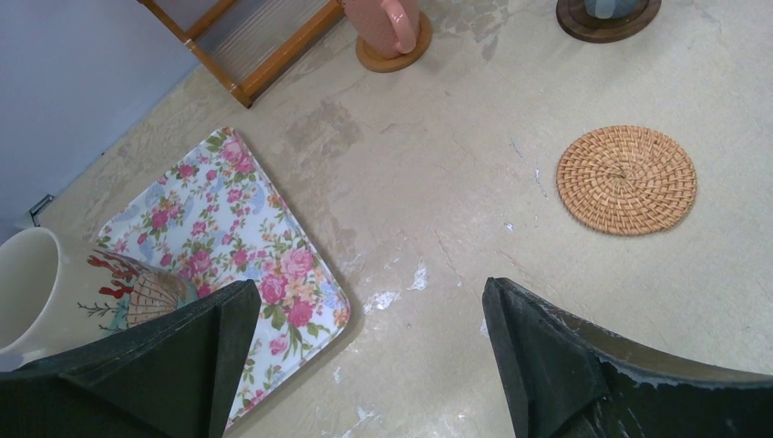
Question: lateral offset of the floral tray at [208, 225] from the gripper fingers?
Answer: Left by 194mm.

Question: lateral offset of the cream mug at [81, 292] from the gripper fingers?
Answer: Left by 217mm.

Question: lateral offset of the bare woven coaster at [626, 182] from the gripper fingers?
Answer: Right by 194mm.

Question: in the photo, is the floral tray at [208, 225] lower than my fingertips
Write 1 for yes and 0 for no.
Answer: 0.

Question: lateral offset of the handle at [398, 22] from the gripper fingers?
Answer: Right by 13mm.

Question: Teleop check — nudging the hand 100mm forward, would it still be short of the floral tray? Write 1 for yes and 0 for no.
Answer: 1

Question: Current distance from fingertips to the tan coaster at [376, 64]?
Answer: About 349mm.

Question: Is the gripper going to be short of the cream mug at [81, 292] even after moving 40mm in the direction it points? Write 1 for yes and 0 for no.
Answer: 1

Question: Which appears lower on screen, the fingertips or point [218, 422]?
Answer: Point [218, 422].

